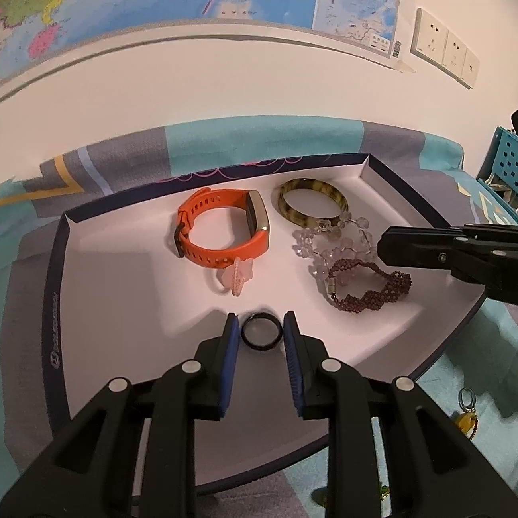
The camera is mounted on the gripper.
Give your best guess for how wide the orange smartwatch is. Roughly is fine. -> 2 inches
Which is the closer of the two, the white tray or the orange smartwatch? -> The white tray
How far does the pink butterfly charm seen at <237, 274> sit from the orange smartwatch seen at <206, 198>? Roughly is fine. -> 3 inches
